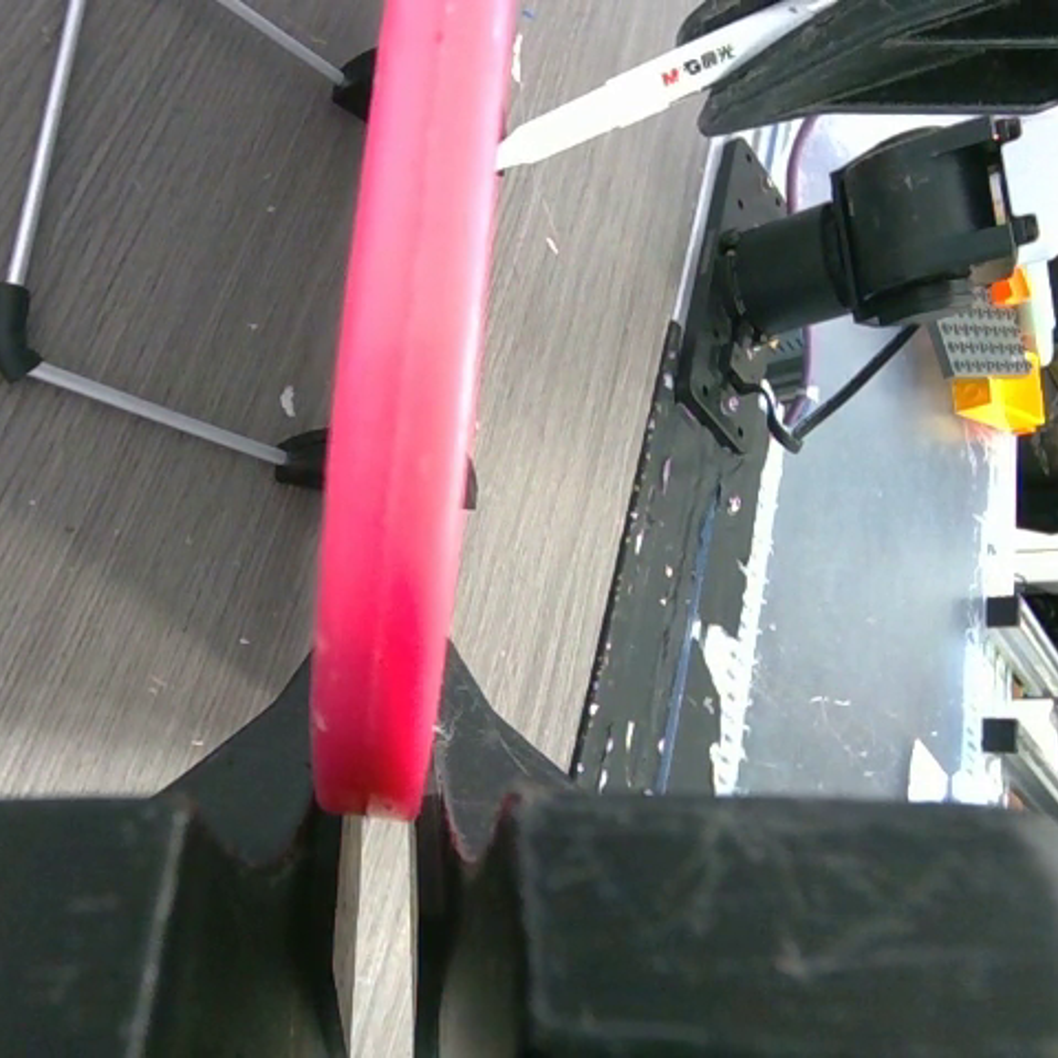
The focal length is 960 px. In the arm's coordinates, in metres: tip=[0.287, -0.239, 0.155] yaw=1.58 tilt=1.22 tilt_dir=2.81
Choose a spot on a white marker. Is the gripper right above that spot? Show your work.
White marker: at (640, 93)
Going straight down, the gripper lands at: (33, 687)
Error right in the image ~ 0.058 m
Error up in the image ~ 0.119 m
Image right, in the arm's axes = (cos(yaw), sin(yaw)) = (cos(1.58), sin(1.58)) = (-0.009, 1.000)
Image up, in the arm's axes = (-sin(yaw), cos(yaw)) = (-1.000, -0.009)
Move = error right * image right + error up * image up = 0.058 * (-0.009, 1.000) + 0.119 * (-1.000, -0.009) = (-0.120, 0.057) m
Goal = tip + move = (0.287, -0.239) + (-0.120, 0.057) = (0.167, -0.182) m
Distance to move = sqrt((-0.120)**2 + 0.057**2) = 0.133 m
Lined up (within 0.02 m)? 0.133 >= 0.02, so no
